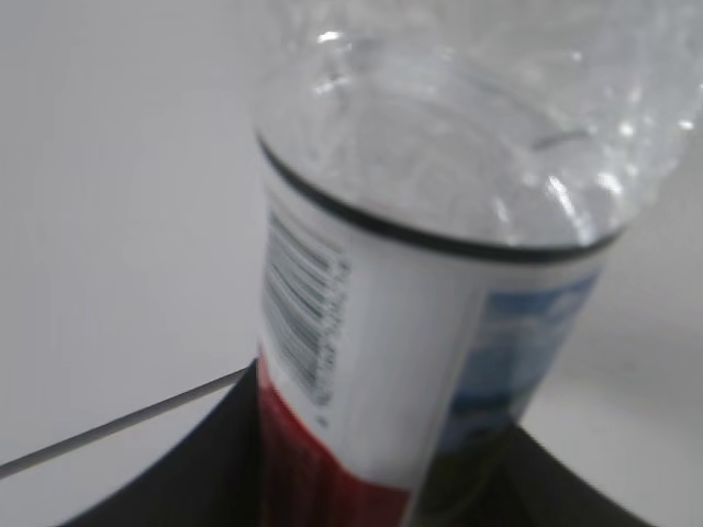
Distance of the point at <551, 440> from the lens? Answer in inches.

10.3

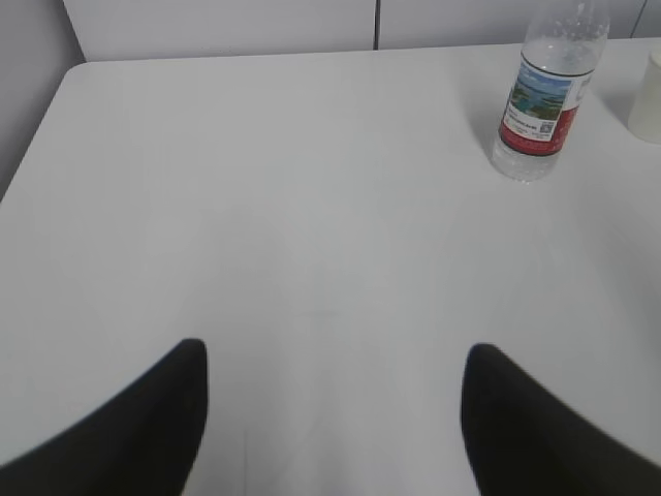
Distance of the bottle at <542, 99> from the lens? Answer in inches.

17.0

